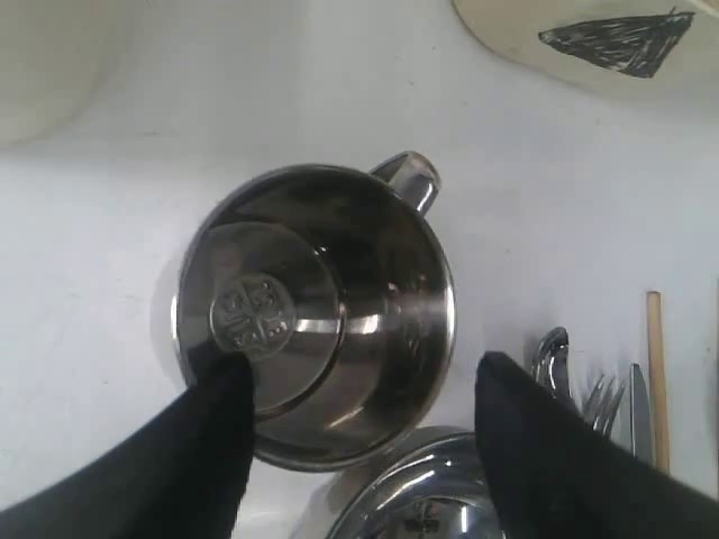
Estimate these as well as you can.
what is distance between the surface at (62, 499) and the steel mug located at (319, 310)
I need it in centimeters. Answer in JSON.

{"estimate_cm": 16.3}

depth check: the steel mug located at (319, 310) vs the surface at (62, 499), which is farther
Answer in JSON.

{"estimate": "steel mug located at (319, 310)"}

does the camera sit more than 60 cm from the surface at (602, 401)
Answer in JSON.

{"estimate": false}

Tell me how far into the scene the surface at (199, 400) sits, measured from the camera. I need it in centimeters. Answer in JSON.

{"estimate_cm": 9.3}

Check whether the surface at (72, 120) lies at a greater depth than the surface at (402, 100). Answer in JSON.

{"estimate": false}

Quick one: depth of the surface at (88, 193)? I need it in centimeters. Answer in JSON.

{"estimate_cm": 21.0}

